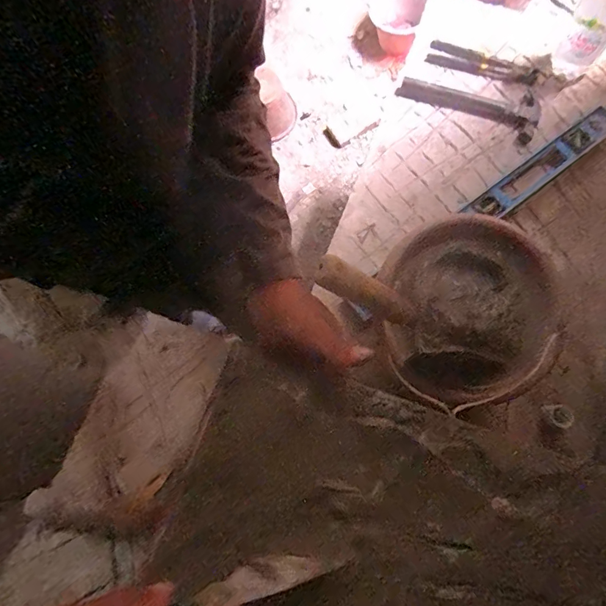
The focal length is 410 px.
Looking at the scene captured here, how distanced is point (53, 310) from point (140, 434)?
0.187m

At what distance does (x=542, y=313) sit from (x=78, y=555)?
1.969ft

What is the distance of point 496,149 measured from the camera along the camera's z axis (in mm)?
763

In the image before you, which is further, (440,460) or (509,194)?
(509,194)

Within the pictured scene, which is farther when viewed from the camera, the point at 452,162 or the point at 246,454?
the point at 452,162

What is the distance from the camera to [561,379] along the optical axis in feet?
2.022

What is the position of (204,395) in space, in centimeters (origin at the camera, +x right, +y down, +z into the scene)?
(-11.2, 10.8, 48.6)

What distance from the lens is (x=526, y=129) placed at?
759 mm

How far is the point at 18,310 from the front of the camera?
540 millimetres

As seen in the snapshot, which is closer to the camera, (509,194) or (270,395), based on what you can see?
(270,395)

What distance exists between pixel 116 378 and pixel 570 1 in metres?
2.502

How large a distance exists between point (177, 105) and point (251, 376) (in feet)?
0.837

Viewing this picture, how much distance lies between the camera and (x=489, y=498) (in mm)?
359

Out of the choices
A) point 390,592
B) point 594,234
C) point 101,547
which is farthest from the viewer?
point 594,234

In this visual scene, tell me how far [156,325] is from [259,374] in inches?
6.79

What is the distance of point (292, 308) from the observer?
397mm

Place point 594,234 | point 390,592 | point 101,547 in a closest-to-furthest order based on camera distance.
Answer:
point 390,592
point 101,547
point 594,234

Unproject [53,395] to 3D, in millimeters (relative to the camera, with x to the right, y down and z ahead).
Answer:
(-303, 115, 533)

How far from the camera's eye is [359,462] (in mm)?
372

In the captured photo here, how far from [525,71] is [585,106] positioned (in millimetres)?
142

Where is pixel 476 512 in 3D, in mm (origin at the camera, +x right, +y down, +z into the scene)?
(162, 194, 361)

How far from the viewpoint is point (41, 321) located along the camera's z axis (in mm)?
532

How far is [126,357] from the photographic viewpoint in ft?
1.697
